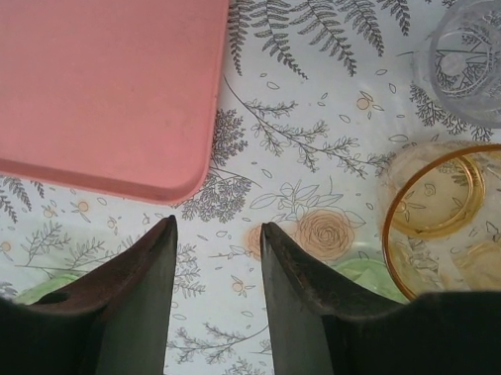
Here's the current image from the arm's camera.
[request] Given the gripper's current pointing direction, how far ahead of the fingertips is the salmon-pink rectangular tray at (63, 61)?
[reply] 16.4 centimetres.
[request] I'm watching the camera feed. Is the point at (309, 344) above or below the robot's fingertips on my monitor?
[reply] Below.
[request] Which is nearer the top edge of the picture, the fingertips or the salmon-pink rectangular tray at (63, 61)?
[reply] The salmon-pink rectangular tray at (63, 61).
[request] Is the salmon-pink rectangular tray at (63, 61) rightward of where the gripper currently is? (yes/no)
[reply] No.
